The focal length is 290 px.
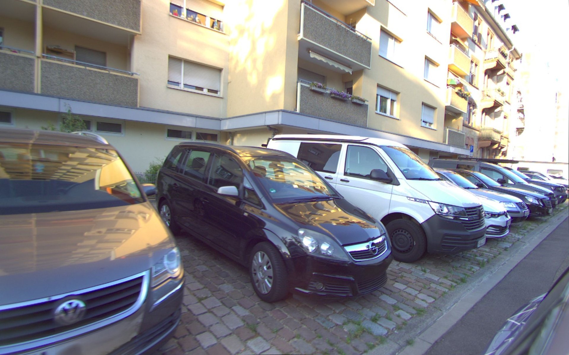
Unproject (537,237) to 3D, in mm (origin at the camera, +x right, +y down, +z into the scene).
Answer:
(6232, 1473, 7149)

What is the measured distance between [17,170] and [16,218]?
8.04 feet

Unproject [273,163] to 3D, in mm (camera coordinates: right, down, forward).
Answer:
(-103, -142, 4210)

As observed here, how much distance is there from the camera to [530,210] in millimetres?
7695

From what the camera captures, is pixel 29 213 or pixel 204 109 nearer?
pixel 29 213

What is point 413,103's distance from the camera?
56.0ft

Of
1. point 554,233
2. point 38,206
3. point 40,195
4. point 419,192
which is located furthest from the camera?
point 554,233

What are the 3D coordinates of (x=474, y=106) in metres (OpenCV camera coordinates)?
(16.11, -5.40, 24.50)

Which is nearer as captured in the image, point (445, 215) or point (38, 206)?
point (38, 206)

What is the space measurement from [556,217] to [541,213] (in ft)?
6.22

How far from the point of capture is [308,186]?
4.29m

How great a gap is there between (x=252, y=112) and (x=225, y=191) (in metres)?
8.88

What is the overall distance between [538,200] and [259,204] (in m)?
9.96

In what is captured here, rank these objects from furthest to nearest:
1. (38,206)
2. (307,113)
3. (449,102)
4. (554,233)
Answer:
(449,102)
(307,113)
(554,233)
(38,206)

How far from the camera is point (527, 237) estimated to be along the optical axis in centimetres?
692

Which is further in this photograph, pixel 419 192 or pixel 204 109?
pixel 204 109

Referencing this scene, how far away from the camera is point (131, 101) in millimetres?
10757

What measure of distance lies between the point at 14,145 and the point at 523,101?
44.6 metres

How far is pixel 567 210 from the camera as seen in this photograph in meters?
12.2

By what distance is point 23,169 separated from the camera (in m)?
3.83

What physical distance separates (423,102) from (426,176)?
1502 cm

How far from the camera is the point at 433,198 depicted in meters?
4.47

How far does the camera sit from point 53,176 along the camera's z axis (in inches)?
137
